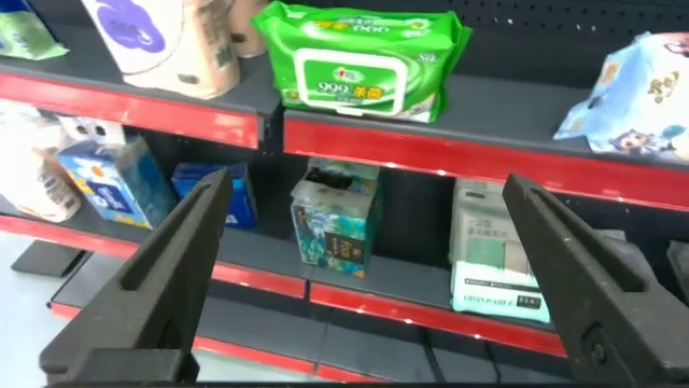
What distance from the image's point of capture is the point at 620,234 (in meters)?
0.753

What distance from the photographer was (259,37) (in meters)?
0.486

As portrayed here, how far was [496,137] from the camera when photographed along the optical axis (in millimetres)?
388

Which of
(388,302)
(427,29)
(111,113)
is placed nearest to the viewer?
(427,29)

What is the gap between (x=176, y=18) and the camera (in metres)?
0.360

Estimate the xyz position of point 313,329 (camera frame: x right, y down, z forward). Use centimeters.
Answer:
(-9.4, 35.2, 97.0)

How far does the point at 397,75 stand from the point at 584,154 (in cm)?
21.6

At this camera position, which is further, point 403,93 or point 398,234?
point 398,234

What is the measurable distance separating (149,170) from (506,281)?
72.8 cm

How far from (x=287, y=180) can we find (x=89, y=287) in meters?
0.722

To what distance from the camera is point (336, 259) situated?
0.672 metres

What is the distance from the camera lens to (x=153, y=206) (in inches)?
29.07

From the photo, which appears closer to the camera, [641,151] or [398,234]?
[641,151]

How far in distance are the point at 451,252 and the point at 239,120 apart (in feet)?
1.579

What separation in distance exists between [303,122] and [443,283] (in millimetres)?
454

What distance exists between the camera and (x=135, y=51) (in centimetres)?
40.3

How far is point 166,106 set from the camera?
17.04 inches

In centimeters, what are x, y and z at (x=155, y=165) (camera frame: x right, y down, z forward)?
(-39.9, -7.2, 73.0)

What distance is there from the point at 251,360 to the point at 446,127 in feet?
2.699

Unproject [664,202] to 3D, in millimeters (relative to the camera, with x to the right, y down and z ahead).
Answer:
(332, 2, 376)

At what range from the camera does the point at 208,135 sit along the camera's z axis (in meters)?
0.435

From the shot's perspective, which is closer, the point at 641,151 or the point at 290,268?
the point at 641,151

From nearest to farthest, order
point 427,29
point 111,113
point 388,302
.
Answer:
1. point 427,29
2. point 111,113
3. point 388,302
